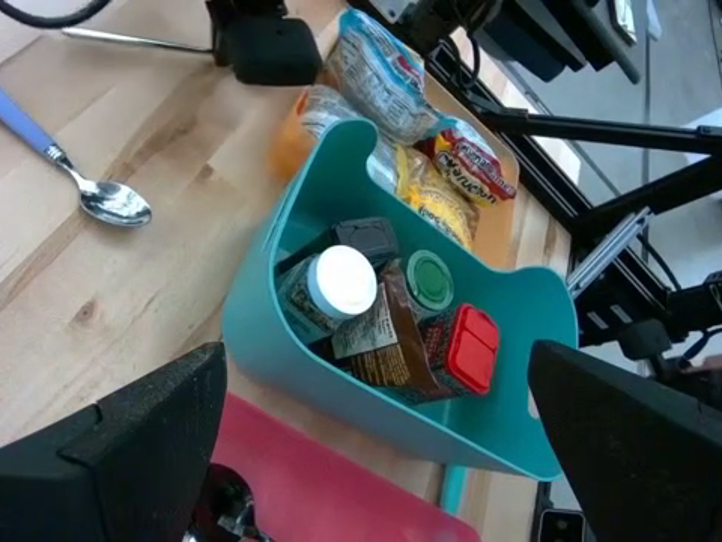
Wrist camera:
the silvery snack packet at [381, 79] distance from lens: 431 mm
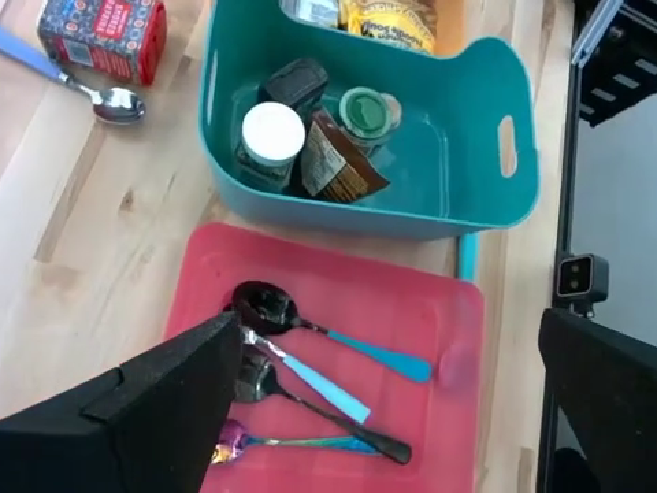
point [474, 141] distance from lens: 462 mm
